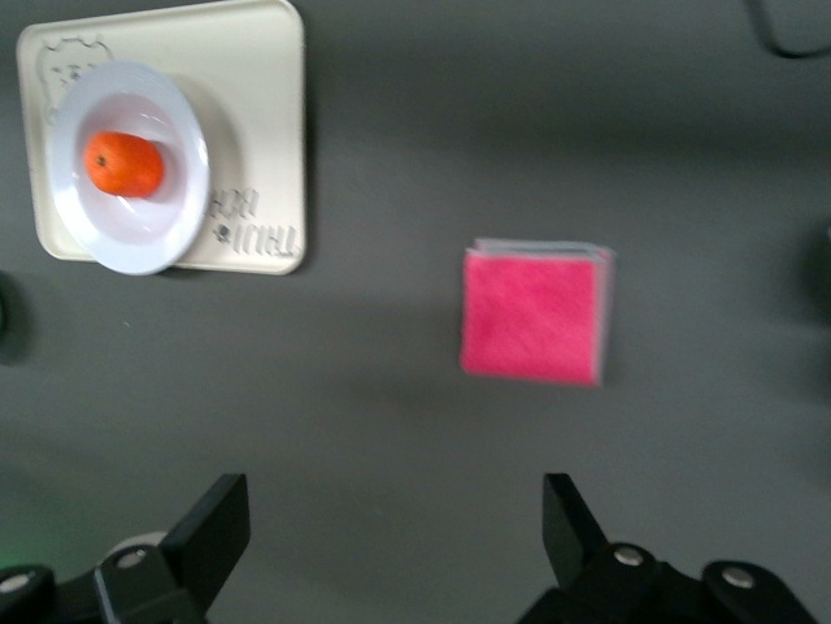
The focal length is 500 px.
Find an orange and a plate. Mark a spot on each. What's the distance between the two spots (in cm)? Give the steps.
Orange: pixel (125, 165), depth ~ 50.9 cm
Plate: pixel (136, 237), depth ~ 56.6 cm
Gap in the image plane ~ 6.7 cm
Depth gap = 56.6 - 50.9 = 5.7 cm
Straight-line distance = sqrt(gap in the image plane**2 + depth gap**2) = sqrt(6.7**2 + 5.7**2) = 8.8 cm
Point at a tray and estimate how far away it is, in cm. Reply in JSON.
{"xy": [231, 52], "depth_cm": 51.0}
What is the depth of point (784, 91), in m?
0.37
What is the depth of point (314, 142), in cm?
49.6
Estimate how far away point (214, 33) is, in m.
0.51
